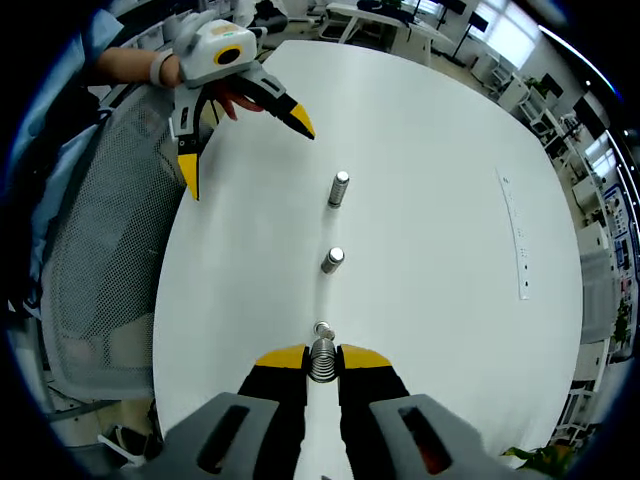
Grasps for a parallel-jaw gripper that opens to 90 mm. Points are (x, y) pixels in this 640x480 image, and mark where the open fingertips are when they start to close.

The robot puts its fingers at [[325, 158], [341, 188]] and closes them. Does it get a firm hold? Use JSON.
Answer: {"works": false, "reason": "finger_hits_object"}

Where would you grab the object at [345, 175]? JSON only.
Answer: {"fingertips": [[322, 188], [353, 197]]}

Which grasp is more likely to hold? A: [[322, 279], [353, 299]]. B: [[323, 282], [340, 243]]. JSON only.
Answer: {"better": "B", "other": "slips"}

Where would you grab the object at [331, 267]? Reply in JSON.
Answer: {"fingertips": [[316, 253], [347, 272]]}

